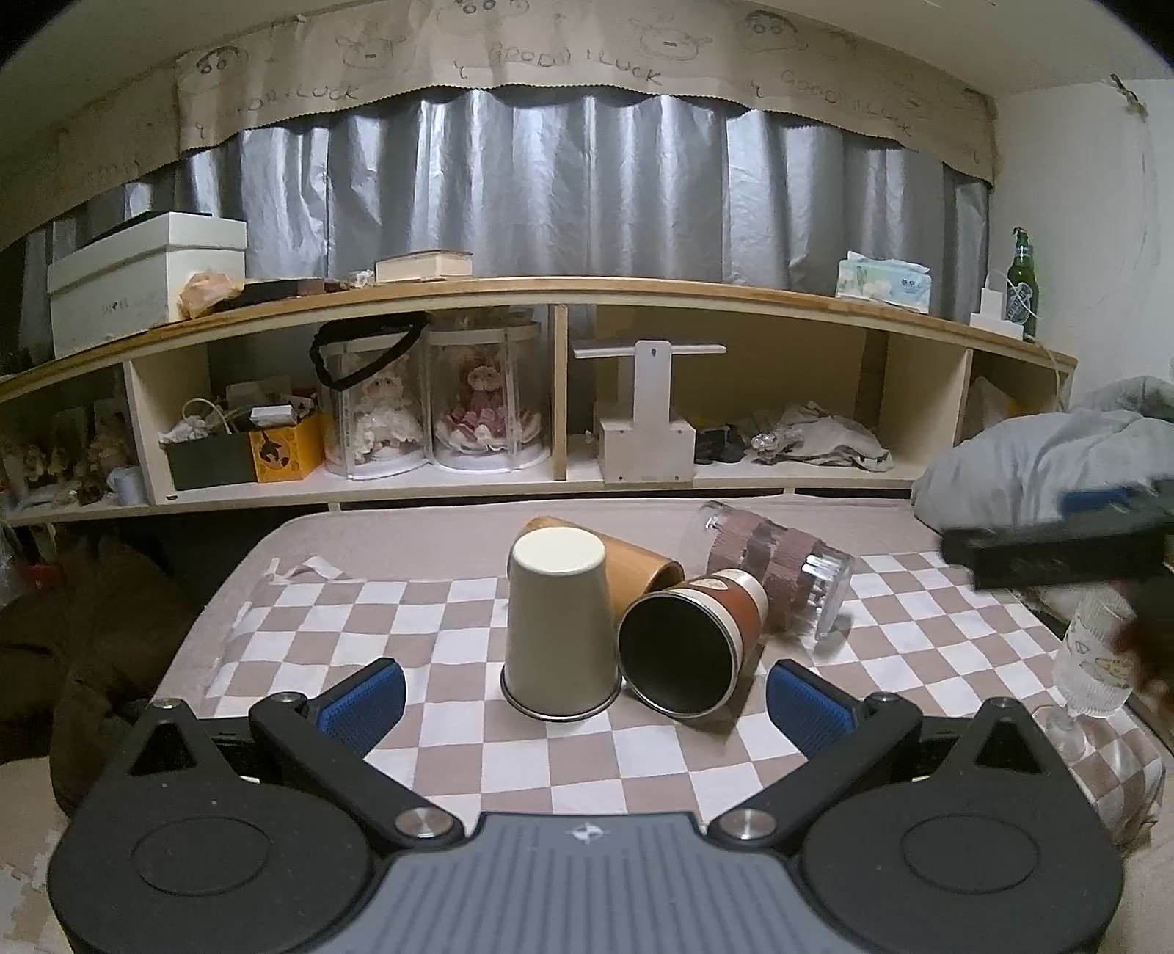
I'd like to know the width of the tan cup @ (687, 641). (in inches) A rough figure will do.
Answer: Somewhere near 4 in.
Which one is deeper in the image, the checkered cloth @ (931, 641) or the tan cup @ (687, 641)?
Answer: The checkered cloth is further.
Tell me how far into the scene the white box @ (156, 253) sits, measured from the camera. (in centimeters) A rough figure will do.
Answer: Estimated at 54 cm.
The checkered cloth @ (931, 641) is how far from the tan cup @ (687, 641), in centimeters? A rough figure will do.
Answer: The distance is about 24 cm.
